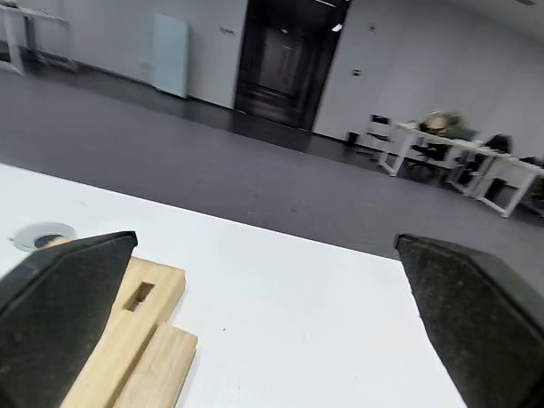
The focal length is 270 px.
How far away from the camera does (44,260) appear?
60 millimetres

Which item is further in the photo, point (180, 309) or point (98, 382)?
point (180, 309)

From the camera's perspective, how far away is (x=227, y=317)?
28.0cm

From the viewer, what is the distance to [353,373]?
0.842 feet

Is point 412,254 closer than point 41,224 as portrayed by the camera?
Yes

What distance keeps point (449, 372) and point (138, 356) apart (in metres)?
0.231

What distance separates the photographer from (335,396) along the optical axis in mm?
231

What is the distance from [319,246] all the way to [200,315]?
0.778 feet

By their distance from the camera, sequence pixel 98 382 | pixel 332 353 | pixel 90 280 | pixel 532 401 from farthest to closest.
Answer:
pixel 332 353, pixel 98 382, pixel 90 280, pixel 532 401

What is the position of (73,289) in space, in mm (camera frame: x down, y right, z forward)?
(21, -49, 64)

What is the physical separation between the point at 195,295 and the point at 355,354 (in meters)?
0.184

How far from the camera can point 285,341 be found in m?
0.269

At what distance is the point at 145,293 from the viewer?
0.265 meters

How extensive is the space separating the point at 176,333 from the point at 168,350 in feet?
0.055

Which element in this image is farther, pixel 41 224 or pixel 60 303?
pixel 41 224

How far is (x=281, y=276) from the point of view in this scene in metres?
0.361

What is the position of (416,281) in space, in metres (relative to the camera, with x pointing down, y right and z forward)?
(0.024, 0.045, 0.084)

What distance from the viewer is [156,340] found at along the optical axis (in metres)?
0.226

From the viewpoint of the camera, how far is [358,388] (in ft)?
0.802

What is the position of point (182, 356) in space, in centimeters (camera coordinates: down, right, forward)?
(13.0, -7.6, 22.1)

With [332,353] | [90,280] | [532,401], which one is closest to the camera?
[532,401]

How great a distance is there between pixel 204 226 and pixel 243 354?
0.218 metres
